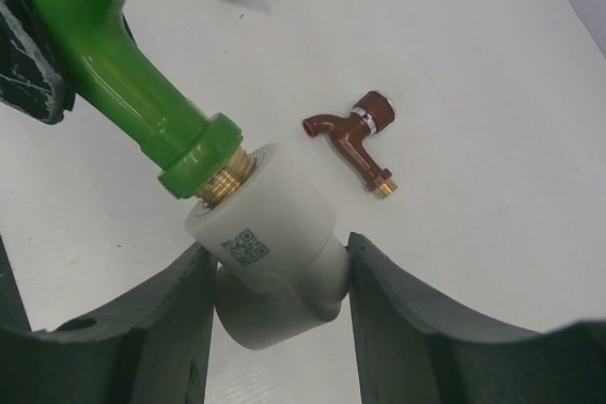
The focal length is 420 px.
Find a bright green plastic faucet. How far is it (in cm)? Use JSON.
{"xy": [190, 144], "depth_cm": 10.7}
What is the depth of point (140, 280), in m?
0.344
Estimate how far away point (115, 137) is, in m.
0.372
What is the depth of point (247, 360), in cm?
34.4
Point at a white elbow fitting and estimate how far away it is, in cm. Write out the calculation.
Pixel: (282, 276)
Opposite edges: (223, 263), (335, 219)
Span in pixels = sqrt((335 - 223)^2 + (263 - 219)^2) = 120 px
Physical span: about 3.6 cm
Distance from the camera = focal length * physical span / span in pixels = 420 * 3.6 / 120 = 12.6 cm
